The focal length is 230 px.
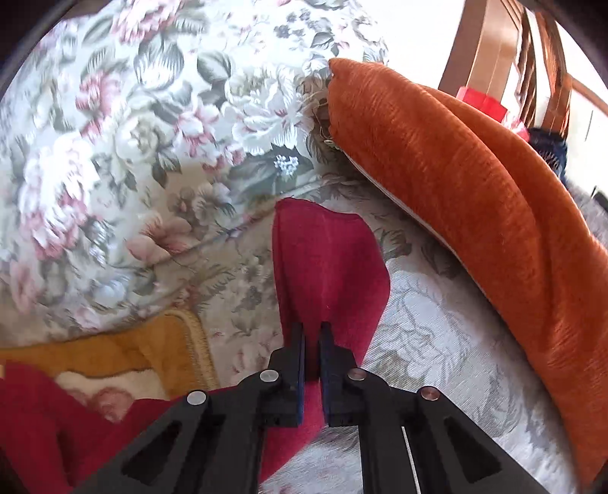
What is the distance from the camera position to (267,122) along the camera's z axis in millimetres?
222

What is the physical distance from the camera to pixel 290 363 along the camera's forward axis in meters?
0.088

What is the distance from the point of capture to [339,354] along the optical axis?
94mm

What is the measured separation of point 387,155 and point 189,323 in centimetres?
25.6

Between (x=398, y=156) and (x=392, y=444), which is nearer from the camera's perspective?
(x=392, y=444)

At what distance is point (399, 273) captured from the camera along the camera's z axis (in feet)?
0.664

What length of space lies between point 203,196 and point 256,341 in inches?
6.05

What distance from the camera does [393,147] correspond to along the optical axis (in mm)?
192

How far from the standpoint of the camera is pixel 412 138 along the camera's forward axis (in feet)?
0.572

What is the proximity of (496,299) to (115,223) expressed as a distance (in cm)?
37.2

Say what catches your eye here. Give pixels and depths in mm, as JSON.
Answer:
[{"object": "orange cushion", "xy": [475, 198], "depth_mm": 148}]

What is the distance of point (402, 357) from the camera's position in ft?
0.506

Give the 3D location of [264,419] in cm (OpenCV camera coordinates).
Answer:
(-1.4, 5.0, 6.6)

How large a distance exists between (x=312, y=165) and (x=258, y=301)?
0.581 feet

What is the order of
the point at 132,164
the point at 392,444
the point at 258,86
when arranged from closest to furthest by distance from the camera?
the point at 392,444 → the point at 132,164 → the point at 258,86

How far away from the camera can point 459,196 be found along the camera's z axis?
0.522 ft

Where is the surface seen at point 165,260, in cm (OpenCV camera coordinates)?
(-15.1, -1.0, 21.8)

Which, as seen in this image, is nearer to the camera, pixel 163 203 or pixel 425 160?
pixel 425 160
